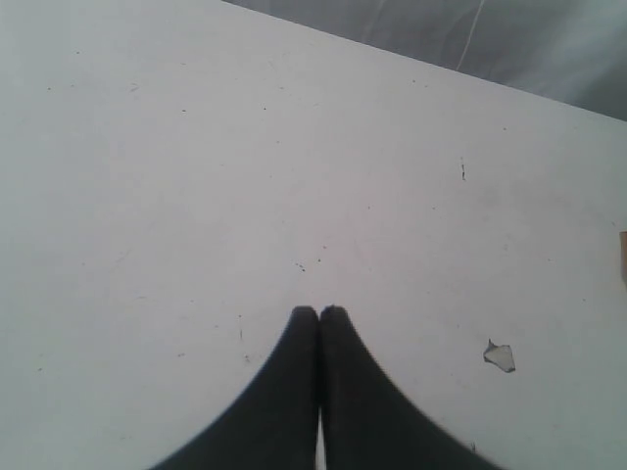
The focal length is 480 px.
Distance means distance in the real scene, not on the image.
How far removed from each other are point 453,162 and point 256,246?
0.238 m

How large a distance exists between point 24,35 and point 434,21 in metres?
0.508

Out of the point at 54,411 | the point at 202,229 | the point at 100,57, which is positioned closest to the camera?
the point at 54,411

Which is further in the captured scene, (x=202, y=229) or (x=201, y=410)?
(x=202, y=229)

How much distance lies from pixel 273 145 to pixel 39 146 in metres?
0.177

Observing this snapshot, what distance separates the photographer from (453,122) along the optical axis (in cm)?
53.2

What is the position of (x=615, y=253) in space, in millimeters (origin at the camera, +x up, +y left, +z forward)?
(-34, -261, 418)

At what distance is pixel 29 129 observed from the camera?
0.362 m

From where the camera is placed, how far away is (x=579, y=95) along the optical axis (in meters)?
0.689

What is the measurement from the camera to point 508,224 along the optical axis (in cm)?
41.3

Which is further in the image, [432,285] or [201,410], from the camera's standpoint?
[432,285]

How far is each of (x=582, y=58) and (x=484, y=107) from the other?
0.194 meters

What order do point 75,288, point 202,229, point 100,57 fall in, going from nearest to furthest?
point 75,288 < point 202,229 < point 100,57

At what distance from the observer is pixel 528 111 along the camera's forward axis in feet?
1.994

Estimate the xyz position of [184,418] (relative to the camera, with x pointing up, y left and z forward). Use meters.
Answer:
(-0.097, 0.060, 0.229)

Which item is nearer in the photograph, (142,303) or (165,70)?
(142,303)

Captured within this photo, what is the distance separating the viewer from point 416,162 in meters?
0.455

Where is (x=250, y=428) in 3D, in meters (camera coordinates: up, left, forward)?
(-0.030, 0.009, 0.068)

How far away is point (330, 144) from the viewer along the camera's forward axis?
0.443m

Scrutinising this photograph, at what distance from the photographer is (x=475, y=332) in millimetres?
312

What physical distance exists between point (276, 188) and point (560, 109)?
17.82 inches

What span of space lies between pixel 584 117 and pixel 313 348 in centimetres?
66.0

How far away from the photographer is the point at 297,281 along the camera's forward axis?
1.014 ft
